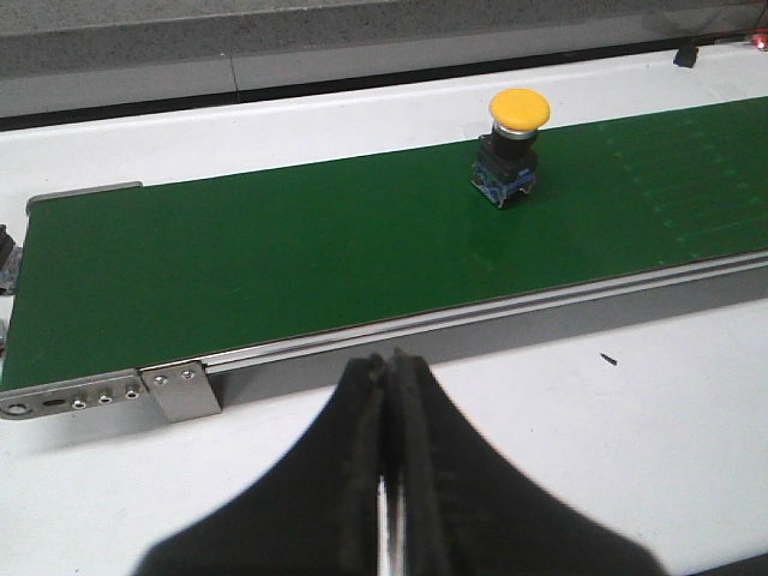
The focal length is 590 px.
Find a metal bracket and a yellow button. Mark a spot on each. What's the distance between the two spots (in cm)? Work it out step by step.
Metal bracket: at (180, 387), depth ≈ 35.3 cm
Yellow button: at (519, 108), depth ≈ 36.4 cm
Offset in the image plane ≈ 26.5 cm
Depth offset = 36.4 − 35.3 = 1.1 cm
Distance = √(offset in the image plane² + depth offset²) = √(26.5² + 1.1²) = 26.5 cm
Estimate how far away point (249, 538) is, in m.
0.062
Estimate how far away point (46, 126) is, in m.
0.567
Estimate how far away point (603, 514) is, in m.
0.359
